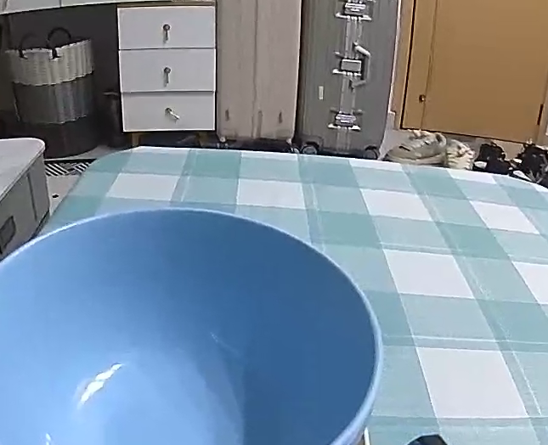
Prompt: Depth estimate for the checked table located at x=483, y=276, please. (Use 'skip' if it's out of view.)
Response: 19.5 inches or so.

